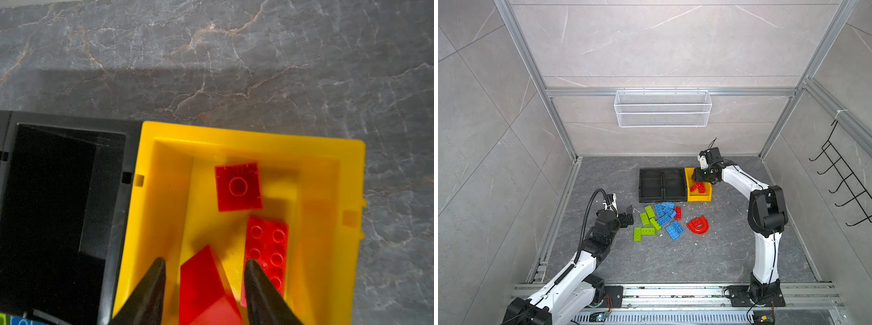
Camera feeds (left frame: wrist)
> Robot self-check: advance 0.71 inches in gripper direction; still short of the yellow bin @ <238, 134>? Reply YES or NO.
YES
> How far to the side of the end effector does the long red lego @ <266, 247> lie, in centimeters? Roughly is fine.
Close to 5 centimeters right.
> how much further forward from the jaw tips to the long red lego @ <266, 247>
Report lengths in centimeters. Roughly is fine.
Something like 4 centimeters.
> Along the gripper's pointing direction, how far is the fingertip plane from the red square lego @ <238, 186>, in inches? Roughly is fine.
2 inches along the approach axis.
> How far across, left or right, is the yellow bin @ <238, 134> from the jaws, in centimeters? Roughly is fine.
From here, 2 centimeters right.
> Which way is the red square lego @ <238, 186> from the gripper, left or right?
right
